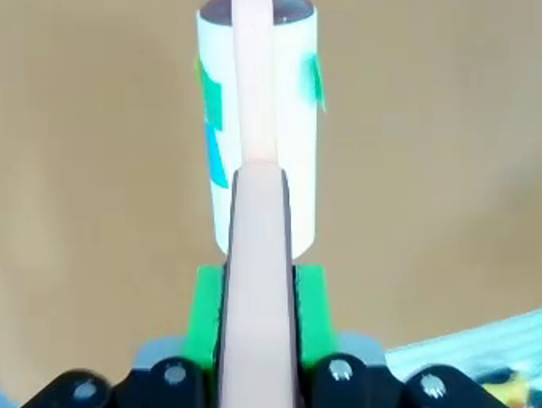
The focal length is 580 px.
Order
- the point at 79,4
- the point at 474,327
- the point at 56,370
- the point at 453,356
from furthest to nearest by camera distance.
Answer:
1. the point at 453,356
2. the point at 474,327
3. the point at 56,370
4. the point at 79,4

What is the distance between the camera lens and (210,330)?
121 millimetres

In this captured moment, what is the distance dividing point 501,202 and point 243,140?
0.58 metres

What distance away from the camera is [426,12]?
552mm

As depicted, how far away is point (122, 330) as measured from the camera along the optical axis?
24.13 inches

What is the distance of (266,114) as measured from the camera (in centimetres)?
14.9

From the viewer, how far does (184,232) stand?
58.5 centimetres

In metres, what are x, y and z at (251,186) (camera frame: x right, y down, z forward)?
(-0.005, -0.004, 0.148)

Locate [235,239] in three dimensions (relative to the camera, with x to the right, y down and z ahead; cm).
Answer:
(-0.8, 0.8, 13.7)

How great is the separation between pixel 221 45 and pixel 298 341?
87 mm

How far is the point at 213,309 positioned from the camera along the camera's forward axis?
12.7 centimetres

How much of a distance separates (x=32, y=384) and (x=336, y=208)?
402mm

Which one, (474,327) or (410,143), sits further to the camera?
(474,327)

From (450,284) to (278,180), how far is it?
0.59 meters

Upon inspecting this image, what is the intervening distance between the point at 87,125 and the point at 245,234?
0.43 metres

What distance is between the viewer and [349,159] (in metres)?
0.59

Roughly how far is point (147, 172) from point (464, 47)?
0.35 m

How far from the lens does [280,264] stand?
5.12 inches

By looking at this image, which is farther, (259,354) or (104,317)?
(104,317)

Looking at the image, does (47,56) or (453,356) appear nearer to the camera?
(47,56)

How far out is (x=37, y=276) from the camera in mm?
569

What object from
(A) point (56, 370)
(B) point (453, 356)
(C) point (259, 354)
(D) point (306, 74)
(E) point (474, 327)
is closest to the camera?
(C) point (259, 354)

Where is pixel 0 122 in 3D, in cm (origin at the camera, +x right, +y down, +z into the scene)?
(-25.5, -7.3, 50.3)
